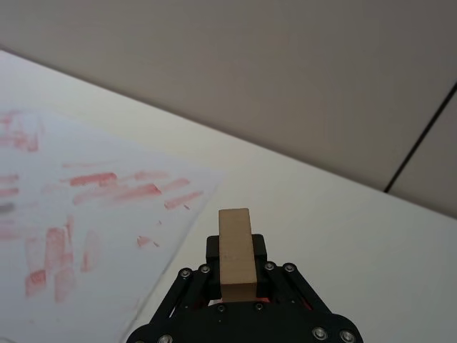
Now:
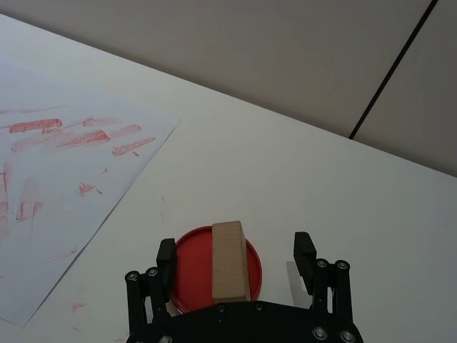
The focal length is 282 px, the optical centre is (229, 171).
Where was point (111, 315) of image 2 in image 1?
out of view
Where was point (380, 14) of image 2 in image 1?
[410, 81]
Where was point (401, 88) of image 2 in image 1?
[433, 146]
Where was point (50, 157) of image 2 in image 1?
[108, 209]
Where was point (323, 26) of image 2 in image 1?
[357, 90]
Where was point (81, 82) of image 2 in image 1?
[132, 138]
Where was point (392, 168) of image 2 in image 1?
[430, 221]
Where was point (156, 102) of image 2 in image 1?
[201, 157]
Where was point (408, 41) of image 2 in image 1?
[438, 104]
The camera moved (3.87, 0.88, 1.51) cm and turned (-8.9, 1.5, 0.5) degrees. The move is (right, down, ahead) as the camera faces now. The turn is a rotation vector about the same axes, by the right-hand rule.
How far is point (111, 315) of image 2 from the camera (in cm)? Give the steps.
Match in image 1: out of view, so can't triangulate
Depth ~ 19.0 cm
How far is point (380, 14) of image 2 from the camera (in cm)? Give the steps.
Match in image 1: (410, 81)
Lens distortion: small
With the camera's turn undone = (410, 81) rotated by (8.9, -1.5, -0.5) degrees = (410, 30)
Shift in x = 410 - 380 = 30 px
Pixels from centre = 410 - 229 = 181 px
Depth = (focal length * move right - pixels from centre * move ahead) / shift = (282 * 3.87 - 181 * 1.51) / 30 = (1091.34 - 273.31) / 30 = 818.03 / 30 = 27.3 cm
